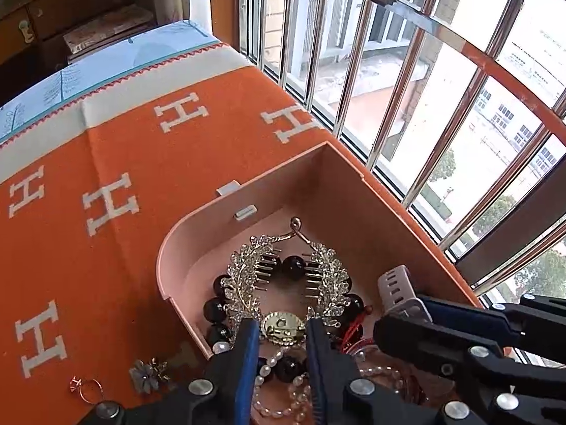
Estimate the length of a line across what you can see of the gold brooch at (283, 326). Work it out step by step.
Physical size ≈ 2.0 cm
Opposite edges: (283, 312), (283, 346)
Size in the image = 346 − 312 = 34 px
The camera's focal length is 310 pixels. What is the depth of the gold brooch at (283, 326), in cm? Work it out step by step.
Depth = focal length × physical size ÷ size in the image = 310 × 2.0 ÷ 34 = 18.2 cm
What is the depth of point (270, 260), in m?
0.18
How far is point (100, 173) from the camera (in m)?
0.23
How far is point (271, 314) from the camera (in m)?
0.17
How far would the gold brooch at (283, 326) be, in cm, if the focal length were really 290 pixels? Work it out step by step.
Depth = focal length × physical size ÷ size in the image = 290 × 2.0 ÷ 34 = 17.1 cm
